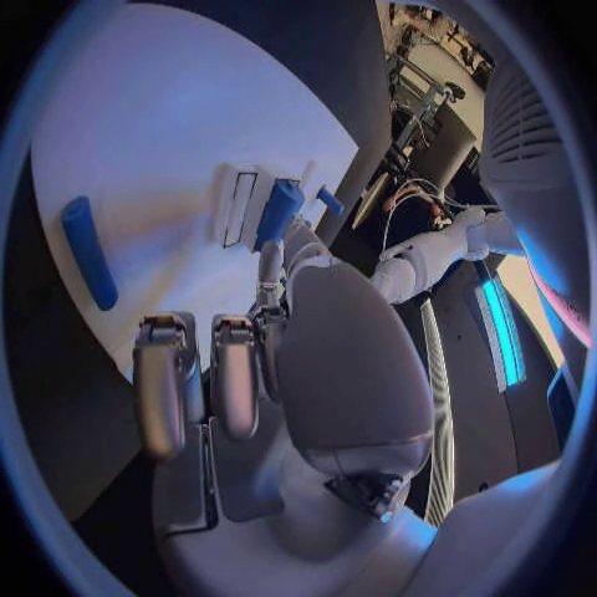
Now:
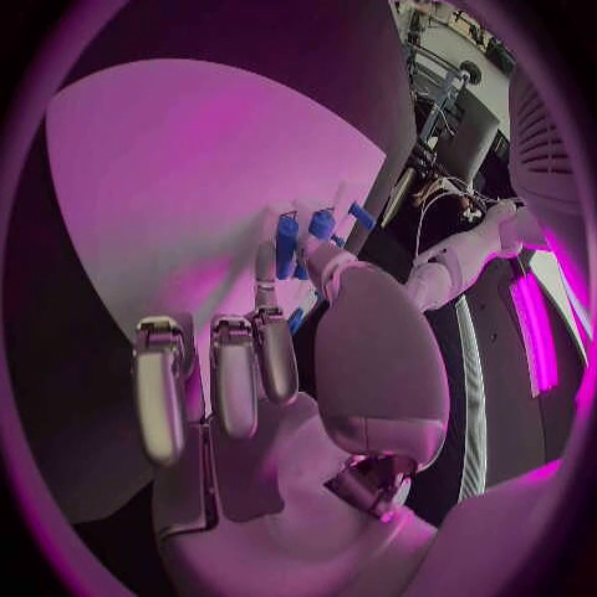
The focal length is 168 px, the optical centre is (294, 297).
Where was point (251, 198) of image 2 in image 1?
[210, 151]
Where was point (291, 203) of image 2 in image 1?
[253, 166]
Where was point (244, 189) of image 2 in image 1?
[203, 139]
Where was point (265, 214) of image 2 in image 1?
[224, 172]
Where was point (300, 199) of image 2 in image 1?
[263, 165]
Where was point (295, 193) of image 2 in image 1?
[259, 157]
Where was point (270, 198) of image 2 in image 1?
[231, 156]
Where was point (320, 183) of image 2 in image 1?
[286, 154]
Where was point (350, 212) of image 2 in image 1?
[319, 194]
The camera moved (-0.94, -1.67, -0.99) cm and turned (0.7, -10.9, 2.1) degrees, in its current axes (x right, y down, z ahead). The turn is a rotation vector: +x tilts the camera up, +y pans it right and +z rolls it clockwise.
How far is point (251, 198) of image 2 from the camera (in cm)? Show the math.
Match in image 1: (210, 151)
Lens distortion: too large to triangulate
Depth by eye ≈ 9.5 cm
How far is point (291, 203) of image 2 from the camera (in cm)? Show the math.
Match in image 1: (253, 166)
Lens distortion: too large to triangulate
Depth by eye ≈ 12.5 cm
